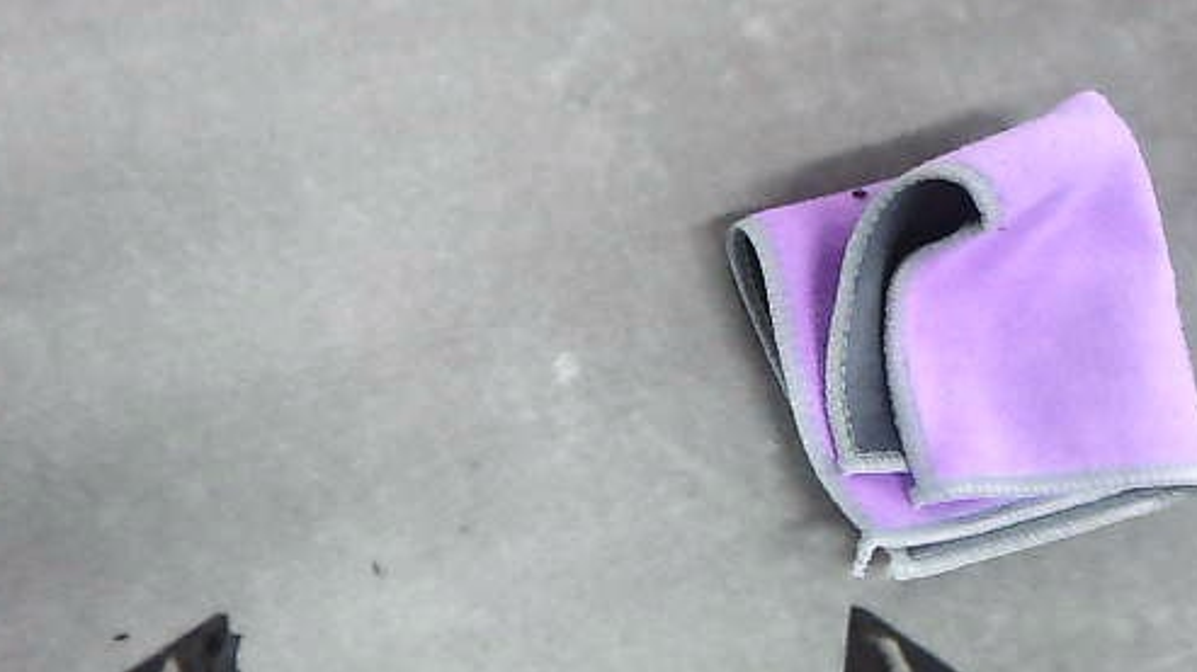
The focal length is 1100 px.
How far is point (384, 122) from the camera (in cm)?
37.1
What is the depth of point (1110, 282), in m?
0.347
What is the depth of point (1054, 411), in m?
0.347
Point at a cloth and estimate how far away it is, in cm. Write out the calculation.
Pixel: (967, 319)
Opposite edges: (794, 421), (1174, 281)
Span in pixels = sqrt((1174 - 794)^2 + (421 - 281)^2) = 405 px
Actual span ≈ 12.8 cm
Depth = focal length * actual span / span in pixels = 1100 * 12.8 / 405 = 34.8 cm
